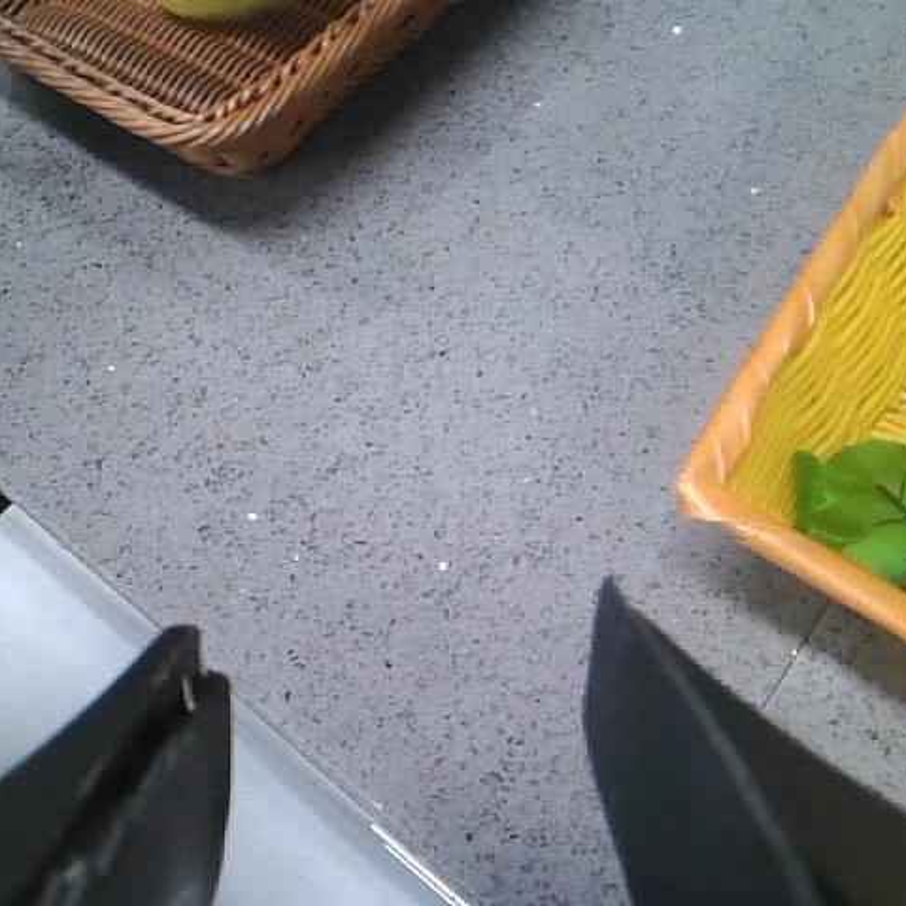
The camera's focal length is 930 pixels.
Query: Lateral offset direction of the green leaf at <886, 501> relative to the TCP: left or right?
Result: right
Query: the depth at the yellow basket at <876, 344> in centimeters? Roughly is fine.
Result: 32 centimeters
Query: fingertips to the green leaf at <886, 501>, forward component along the gripper's pointing direction only in centimeters? Roughly is fine.
Result: 15 centimeters
Query: Horizontally speaking, is the yellow basket at <876, 344> right of the tool tip? Answer yes or no.
Result: yes
